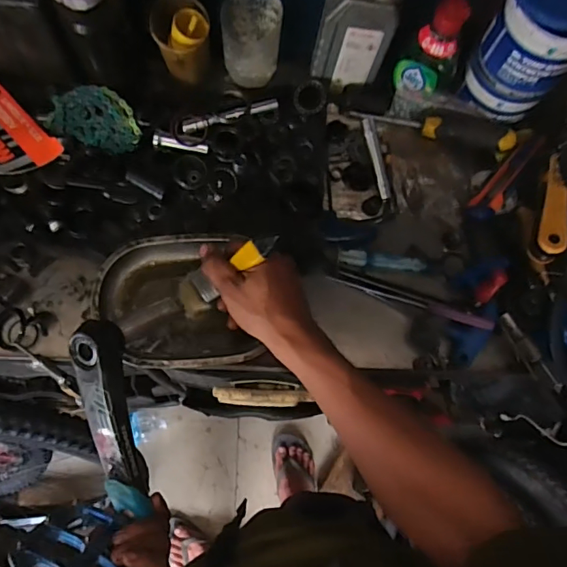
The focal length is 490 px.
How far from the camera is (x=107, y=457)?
0.44 metres

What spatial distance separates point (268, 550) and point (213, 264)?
0.950 feet

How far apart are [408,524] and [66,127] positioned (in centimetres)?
58.4

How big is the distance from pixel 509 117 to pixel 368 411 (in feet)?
1.43

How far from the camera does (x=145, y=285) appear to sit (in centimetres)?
58.0

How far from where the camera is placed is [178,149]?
0.61 metres

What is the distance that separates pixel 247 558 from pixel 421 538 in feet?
0.58

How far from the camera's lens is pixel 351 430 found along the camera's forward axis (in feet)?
1.36

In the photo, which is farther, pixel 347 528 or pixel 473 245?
pixel 473 245

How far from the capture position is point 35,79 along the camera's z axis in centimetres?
59.2

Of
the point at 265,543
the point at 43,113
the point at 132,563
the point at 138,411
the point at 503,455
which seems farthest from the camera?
the point at 138,411

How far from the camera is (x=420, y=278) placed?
0.61 m

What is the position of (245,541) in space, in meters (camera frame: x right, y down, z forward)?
(-0.041, 0.276, 0.497)

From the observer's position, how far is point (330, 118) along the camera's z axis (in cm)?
66.5

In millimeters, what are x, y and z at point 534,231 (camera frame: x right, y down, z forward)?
(288, -58, 595)

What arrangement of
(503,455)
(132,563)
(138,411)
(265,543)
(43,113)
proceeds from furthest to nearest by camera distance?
(138,411), (503,455), (43,113), (265,543), (132,563)

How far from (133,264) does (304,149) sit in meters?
0.26

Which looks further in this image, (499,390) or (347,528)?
(499,390)

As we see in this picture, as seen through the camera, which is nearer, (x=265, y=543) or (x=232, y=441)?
(x=265, y=543)

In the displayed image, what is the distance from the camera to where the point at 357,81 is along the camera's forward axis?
2.119 ft

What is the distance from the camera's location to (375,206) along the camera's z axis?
0.64 metres

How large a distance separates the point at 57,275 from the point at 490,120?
563 mm

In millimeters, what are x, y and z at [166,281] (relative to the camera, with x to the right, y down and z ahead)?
(-144, -1, 588)
